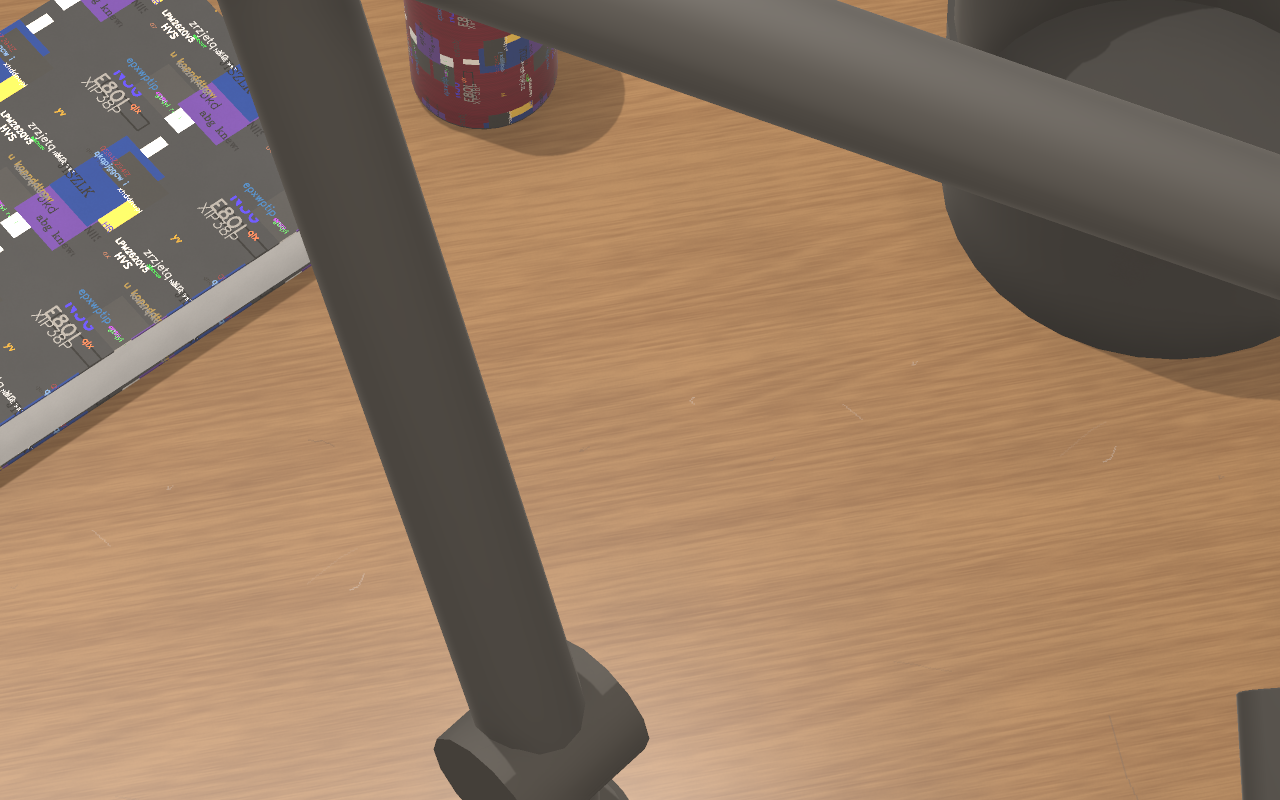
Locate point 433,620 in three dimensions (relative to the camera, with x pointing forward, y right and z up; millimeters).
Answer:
(1775, -86, -91)

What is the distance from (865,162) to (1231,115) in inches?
6.47

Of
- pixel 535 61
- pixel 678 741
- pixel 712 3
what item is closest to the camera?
pixel 712 3

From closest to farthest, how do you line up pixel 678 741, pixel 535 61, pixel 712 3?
1. pixel 712 3
2. pixel 678 741
3. pixel 535 61

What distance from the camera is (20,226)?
1844 millimetres

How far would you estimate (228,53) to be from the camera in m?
1.892

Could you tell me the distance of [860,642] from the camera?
1767 millimetres

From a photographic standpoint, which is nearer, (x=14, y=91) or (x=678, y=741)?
(x=678, y=741)

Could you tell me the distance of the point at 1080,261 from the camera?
70.54 inches

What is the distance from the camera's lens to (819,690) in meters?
1.756

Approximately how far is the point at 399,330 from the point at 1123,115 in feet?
0.872

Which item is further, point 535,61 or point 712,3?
point 535,61

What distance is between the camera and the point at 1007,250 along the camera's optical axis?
1.825 metres

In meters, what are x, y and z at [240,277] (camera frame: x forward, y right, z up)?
(1.840, -0.171, 0.053)

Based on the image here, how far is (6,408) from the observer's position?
70.68 inches

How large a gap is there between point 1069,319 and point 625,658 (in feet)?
0.807

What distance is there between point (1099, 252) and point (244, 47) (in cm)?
55.1

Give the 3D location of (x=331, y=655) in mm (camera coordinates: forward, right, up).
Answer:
(1767, -127, -105)

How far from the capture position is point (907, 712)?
68.90 inches

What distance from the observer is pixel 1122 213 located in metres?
1.292

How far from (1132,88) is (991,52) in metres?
0.065

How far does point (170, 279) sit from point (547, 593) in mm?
348

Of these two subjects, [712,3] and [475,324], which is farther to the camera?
[475,324]
